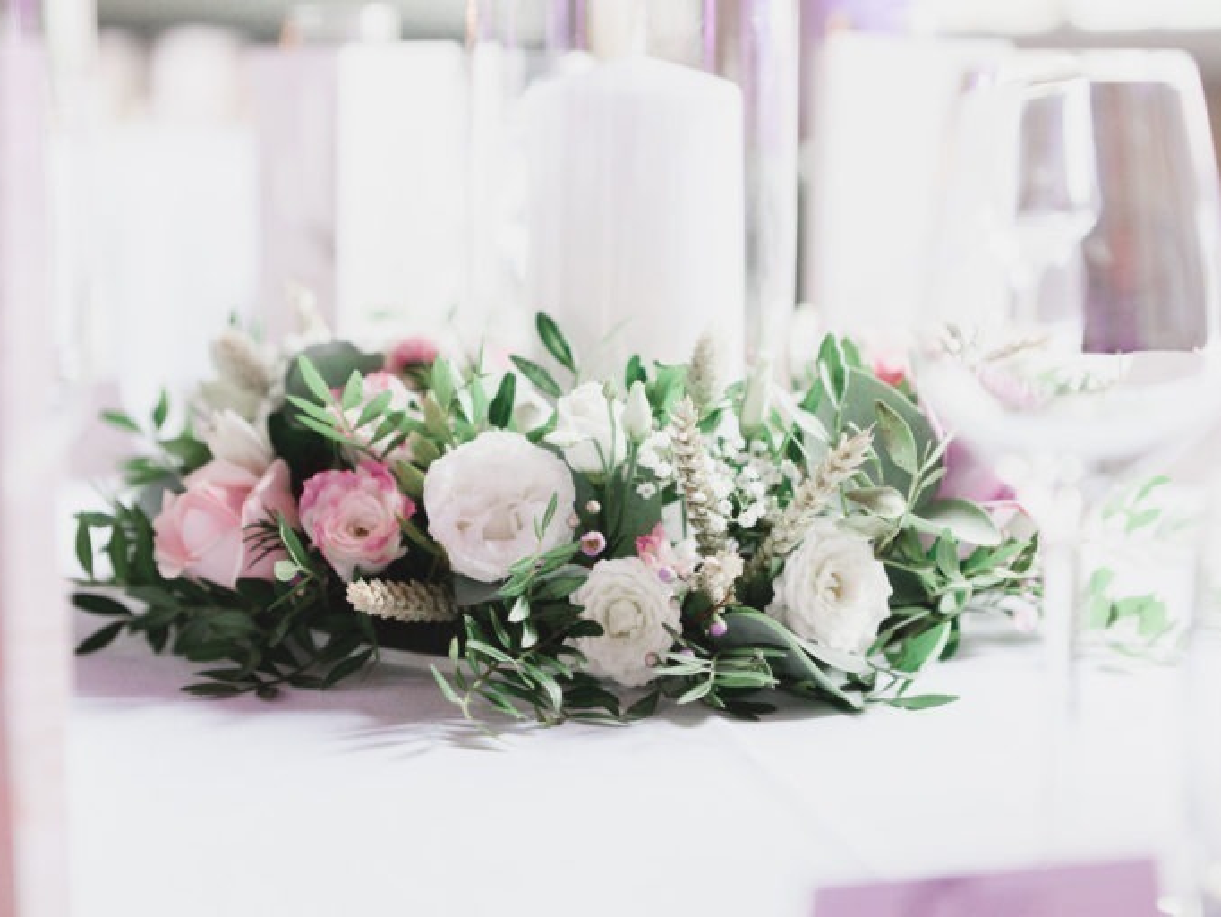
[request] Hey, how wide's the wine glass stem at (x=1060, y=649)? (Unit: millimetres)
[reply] 9 mm
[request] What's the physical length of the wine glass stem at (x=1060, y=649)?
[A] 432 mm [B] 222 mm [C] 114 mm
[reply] C
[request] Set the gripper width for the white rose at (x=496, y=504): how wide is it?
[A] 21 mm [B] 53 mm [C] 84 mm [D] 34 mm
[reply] B
